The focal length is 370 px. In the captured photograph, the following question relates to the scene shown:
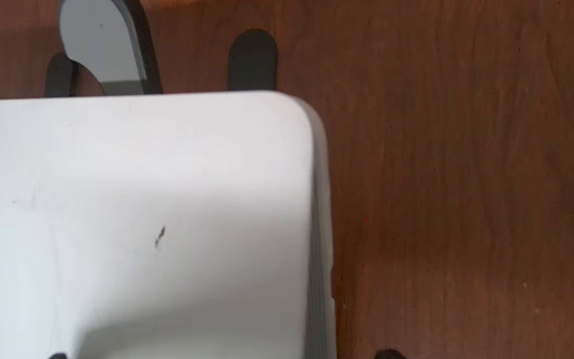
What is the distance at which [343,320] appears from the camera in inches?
7.58

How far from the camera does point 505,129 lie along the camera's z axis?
0.18 metres

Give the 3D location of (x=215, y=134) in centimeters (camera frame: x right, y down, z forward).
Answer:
(-1.7, -0.9, 8.2)

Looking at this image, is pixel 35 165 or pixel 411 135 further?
pixel 411 135

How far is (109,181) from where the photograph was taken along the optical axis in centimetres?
8.8

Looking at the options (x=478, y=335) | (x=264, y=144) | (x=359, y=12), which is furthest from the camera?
(x=359, y=12)

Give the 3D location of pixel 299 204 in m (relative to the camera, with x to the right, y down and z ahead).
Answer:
(0.002, 0.005, 0.076)

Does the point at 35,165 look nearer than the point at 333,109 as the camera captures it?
Yes

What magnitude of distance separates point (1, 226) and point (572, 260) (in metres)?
0.21

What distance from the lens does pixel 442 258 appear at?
0.18 m

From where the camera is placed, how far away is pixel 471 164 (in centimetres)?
18.1

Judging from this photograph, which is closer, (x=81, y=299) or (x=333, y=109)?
(x=81, y=299)

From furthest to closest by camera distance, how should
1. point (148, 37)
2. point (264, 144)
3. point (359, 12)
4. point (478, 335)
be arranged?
point (359, 12) → point (478, 335) → point (148, 37) → point (264, 144)

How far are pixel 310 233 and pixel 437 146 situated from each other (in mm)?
130

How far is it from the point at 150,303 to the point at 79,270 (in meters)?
0.02

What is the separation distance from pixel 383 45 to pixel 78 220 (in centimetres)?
16.6

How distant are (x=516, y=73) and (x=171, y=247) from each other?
16.8 centimetres

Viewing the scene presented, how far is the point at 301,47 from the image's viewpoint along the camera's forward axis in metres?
0.21

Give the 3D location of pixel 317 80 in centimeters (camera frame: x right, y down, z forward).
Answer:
(1.5, -5.1, 20.6)

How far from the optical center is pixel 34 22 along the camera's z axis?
295 mm

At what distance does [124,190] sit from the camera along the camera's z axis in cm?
8.7

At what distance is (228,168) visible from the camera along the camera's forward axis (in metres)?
0.08

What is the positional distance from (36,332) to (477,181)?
7.03 inches
